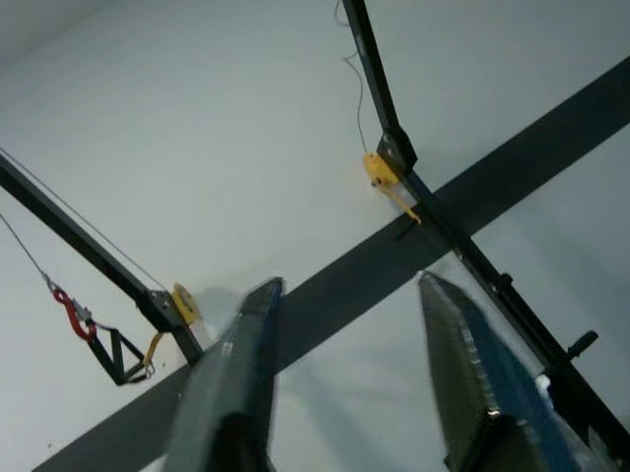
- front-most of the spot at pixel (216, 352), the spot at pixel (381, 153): spot at pixel (216, 352)
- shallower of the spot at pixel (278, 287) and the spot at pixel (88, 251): spot at pixel (278, 287)
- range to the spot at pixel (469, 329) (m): 0.083
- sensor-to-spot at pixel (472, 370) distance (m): 0.075
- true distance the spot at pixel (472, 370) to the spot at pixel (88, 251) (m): 0.954
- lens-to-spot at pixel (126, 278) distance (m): 0.921
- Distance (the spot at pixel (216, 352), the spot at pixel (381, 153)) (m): 0.997
